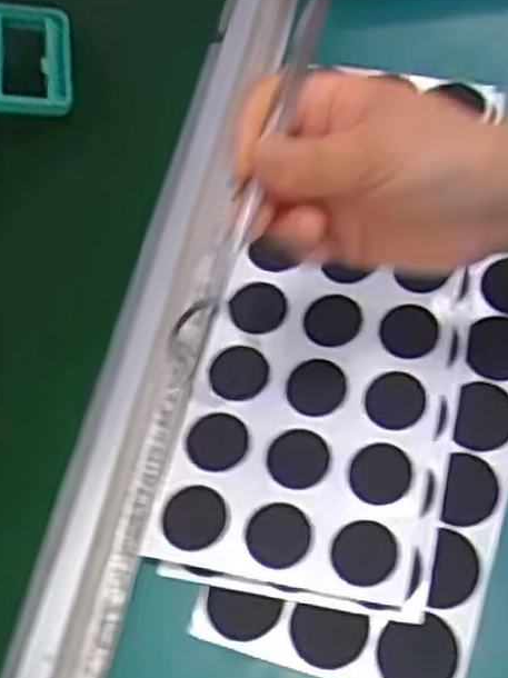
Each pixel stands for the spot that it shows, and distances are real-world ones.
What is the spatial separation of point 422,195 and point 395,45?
0.230m

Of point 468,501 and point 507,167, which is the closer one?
point 507,167

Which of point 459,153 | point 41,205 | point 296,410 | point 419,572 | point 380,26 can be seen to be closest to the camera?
point 459,153

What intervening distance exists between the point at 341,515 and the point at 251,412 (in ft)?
0.214

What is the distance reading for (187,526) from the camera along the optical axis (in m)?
0.383

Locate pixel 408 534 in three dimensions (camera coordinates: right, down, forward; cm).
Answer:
(6.7, 8.5, 37.3)

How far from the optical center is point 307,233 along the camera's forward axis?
34.1 centimetres

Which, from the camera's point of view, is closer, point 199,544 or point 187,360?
point 199,544

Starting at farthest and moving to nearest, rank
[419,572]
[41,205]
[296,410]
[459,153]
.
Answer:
1. [41,205]
2. [296,410]
3. [419,572]
4. [459,153]

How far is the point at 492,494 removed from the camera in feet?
1.247

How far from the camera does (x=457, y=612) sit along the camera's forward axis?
0.354 metres

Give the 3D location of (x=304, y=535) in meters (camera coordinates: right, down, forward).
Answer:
(0.022, 0.086, 0.377)

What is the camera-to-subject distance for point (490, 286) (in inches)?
16.76

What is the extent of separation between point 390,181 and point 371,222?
0.076 ft

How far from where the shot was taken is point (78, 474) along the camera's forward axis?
0.423 meters

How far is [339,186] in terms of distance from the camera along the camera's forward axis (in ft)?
1.103

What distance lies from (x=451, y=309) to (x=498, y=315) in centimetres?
2.3

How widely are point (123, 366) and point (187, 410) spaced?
0.056 meters

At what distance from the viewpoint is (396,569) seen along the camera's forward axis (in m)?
0.362

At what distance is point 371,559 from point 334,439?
0.059 meters

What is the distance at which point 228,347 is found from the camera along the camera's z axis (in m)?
0.430

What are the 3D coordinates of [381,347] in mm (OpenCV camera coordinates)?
(61, 5, 417)

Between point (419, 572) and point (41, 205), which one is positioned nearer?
point (419, 572)
